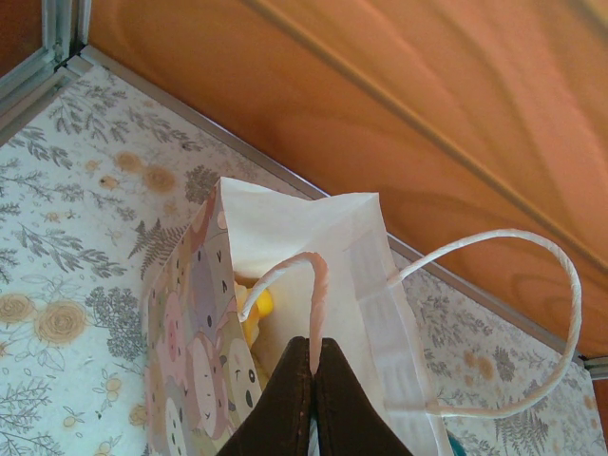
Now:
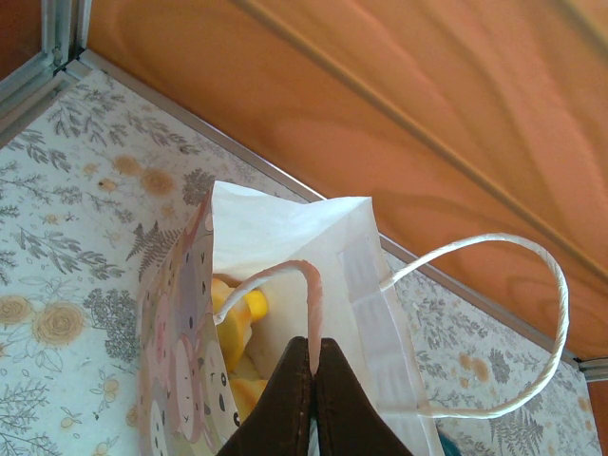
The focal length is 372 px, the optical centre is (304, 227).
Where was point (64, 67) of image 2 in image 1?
[65, 63]
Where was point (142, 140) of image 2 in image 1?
[143, 136]
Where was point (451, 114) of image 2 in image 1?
[457, 109]
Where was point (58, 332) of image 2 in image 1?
[60, 330]
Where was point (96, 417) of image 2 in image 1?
[99, 416]
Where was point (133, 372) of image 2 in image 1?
[136, 371]
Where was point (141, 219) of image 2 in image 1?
[143, 217]
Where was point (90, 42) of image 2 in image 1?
[91, 38]
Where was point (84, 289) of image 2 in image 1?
[86, 287]
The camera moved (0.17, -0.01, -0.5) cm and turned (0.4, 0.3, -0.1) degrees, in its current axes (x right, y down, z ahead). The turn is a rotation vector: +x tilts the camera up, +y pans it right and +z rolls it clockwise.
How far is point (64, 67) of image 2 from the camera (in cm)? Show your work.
In image 1: (65, 63)
Lens distortion: small
Corrected for the turn = (65, 63) rotated by (-0.4, -0.3, 0.1) degrees = (63, 65)
Shift in y = 65 - 67 = -2 px, too small to triangulate
Depth ≈ 49.3 cm
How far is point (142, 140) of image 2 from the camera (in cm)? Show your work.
In image 1: (143, 136)
Lens distortion: small
Corrected for the turn = (143, 136) rotated by (-0.4, -0.3, 0.1) degrees = (141, 138)
Shift in y = 138 - 140 = -2 px, too small to triangulate
Depth ≈ 48.1 cm
